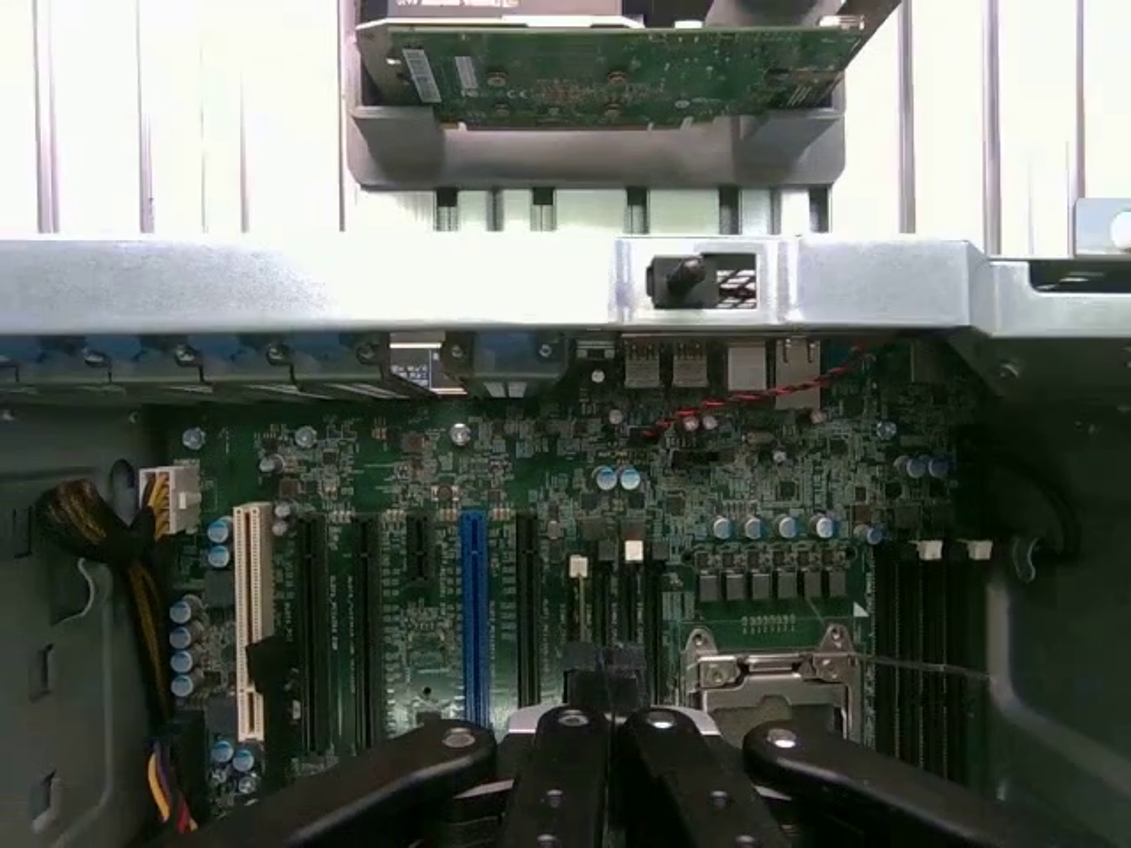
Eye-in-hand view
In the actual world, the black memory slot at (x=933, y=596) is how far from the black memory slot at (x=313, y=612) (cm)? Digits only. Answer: 24
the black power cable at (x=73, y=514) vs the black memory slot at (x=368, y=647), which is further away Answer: black memory slot
